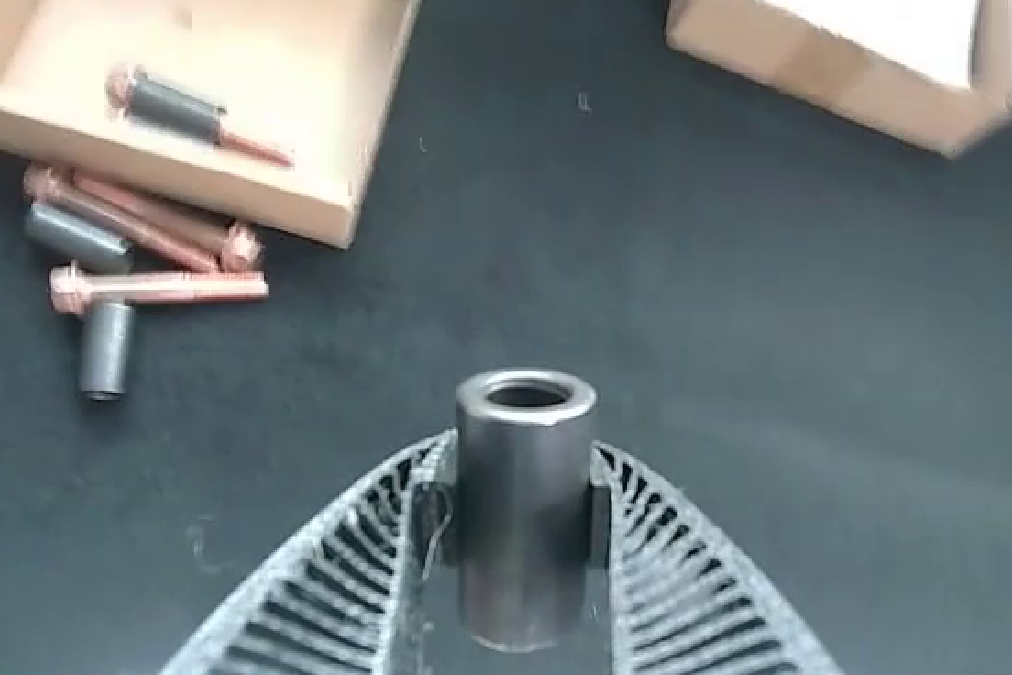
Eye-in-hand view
What is the distance between the camera and the open cardboard box seen at (352, 105) (mm)? A rough figure will do. Leave out the unit. 383
What's the minimum gripper opening that fits around the dark sleeve seen at (525, 516) (mm)? A rough figure will do. Leave out the unit. 20
Work out how far the dark sleeve seen at (525, 516) is from the camera's viewpoint. I need it in mm. A rough figure will do. Leave out the unit. 117
How long is the dark sleeve seen at (525, 516), as best you can tell (mm)? A rough figure will do. Leave out the unit. 42
